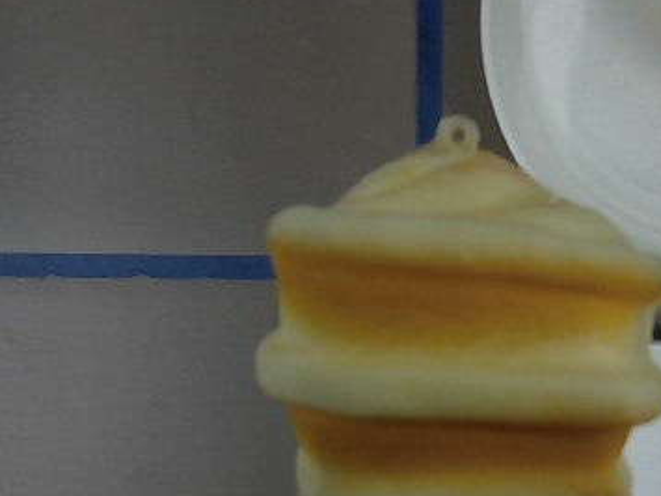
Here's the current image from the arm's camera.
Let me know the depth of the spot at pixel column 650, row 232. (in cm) 32.5
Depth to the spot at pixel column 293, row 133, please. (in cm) 33.9
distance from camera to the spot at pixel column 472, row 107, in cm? 33.4
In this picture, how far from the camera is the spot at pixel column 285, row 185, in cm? 34.4
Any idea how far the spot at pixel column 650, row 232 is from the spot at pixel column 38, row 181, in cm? 23.9
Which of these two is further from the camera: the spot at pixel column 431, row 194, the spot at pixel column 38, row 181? spot at pixel column 38, row 181
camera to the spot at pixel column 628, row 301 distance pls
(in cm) 13.4
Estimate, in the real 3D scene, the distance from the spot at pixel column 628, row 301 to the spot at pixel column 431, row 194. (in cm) 3.5
